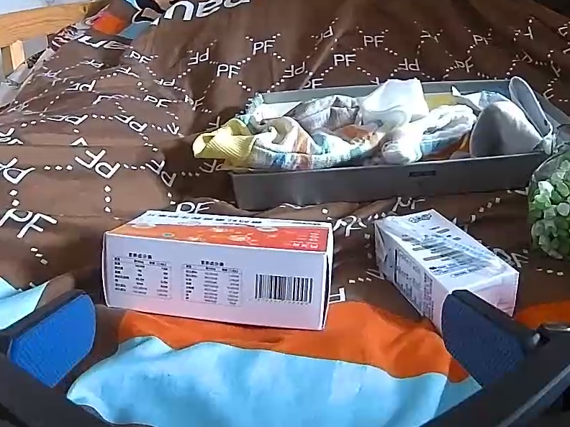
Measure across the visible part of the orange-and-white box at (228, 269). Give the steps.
Physical size ≈ 12.9 cm
Endpoints: (102, 257), (330, 280)
Apparent size = √((330 − 102)² + (280 − 257)²) = 229 px
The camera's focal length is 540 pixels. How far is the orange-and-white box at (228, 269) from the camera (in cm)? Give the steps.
Depth = focal length × physical size ÷ apparent size = 540 × 12.9 ÷ 229 = 30.4 cm
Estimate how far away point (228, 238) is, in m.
0.297
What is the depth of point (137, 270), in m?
0.294
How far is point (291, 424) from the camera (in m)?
0.214
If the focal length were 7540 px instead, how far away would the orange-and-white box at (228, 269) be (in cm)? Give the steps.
Depth = focal length × physical size ÷ apparent size = 7540 × 12.9 ÷ 229 = 424.7 cm
